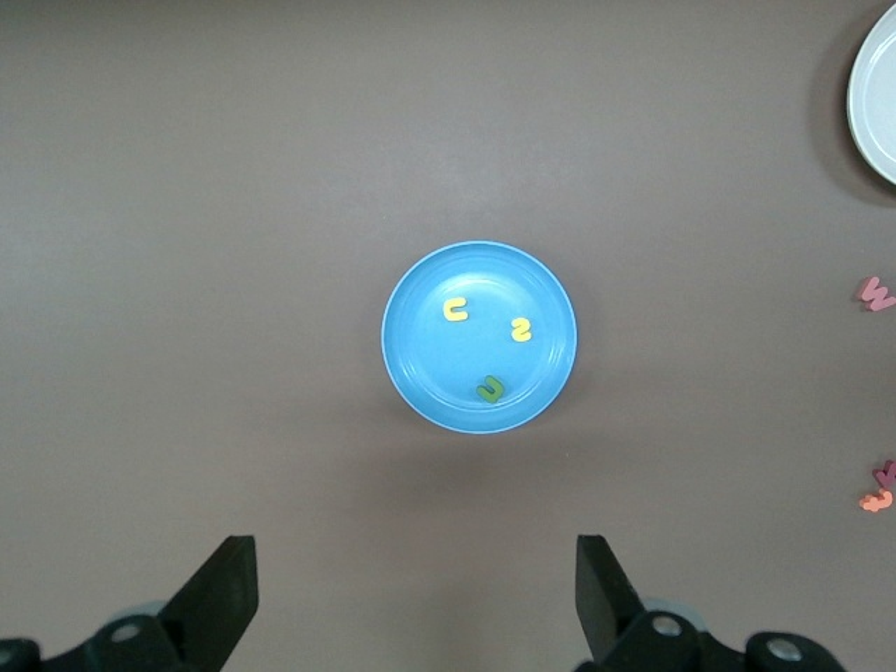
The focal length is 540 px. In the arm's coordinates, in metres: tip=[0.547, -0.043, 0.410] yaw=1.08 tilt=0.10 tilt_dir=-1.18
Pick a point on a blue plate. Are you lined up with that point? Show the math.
Blue plate: at (480, 318)
Spot straight below the gripper: (466, 338)
Gap right in the picture ≈ 0.014 m
Gap up in the picture ≈ 0.020 m
Picture right, in the arm's axes = (cos(yaw), sin(yaw)) = (cos(1.08), sin(1.08)) = (0.471, 0.882)
Picture up, in the arm's axes = (-sin(yaw), cos(yaw)) = (-0.882, 0.471)
Move = gap right × picture right + gap up × picture up = 0.014 × (0.471, 0.882) + 0.020 × (-0.882, 0.471) = (-0.011, 0.022) m
New position = tip + move = (0.547, -0.043) + (-0.011, 0.022) = (0.536, -0.021) m
Distance to move = √((-0.011)² + 0.022²) = 0.025 m
Lined up (within 0.02 m)? 0.025 ≥ 0.02, so no
